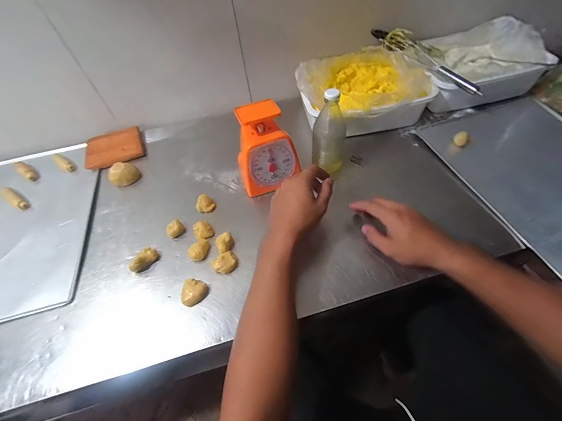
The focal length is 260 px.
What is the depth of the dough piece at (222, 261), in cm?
43.8
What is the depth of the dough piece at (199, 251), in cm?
46.1
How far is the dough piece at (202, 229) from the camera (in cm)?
48.6
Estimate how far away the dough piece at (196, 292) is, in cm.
41.4
